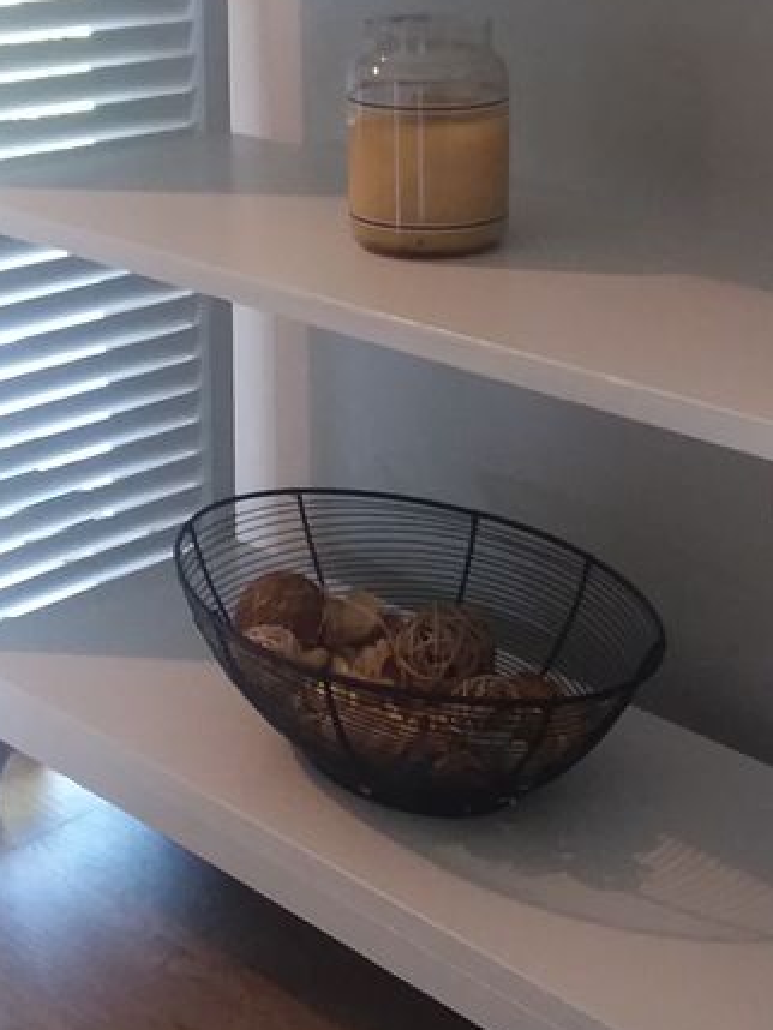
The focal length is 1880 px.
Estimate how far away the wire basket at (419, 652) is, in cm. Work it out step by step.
Opposite edges: (174, 551), (664, 658)
Physical span: about 33.6 cm
Span in pixels = sqrt((664 - 174)^2 + (658 - 551)^2) = 502 px
Depth = focal length * physical span / span in pixels = 1880 * 33.6 / 502 = 125.8 cm
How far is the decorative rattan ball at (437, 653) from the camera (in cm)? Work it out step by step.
Opposite edges: (391, 648), (495, 648)
Physical span: about 6.7 cm
Span in pixels = 495 - 391 = 104 px
Depth = focal length * physical span / span in pixels = 1880 * 6.7 / 104 = 121.1 cm
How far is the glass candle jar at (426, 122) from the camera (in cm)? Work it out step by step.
Opposite edges: (426, 15), (426, 258)
Physical span: about 14.5 cm
Span in pixels = 258 - 15 = 243 px
Depth = focal length * physical span / span in pixels = 1880 * 14.5 / 243 = 112.2 cm
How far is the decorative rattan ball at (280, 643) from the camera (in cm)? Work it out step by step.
Opposite edges: (248, 628), (326, 661)
Physical span: about 5.6 cm
Span in pixels = sqrt((326 - 248)^2 + (661 - 628)^2) = 85 px
Depth = focal length * physical span / span in pixels = 1880 * 5.6 / 85 = 123.9 cm
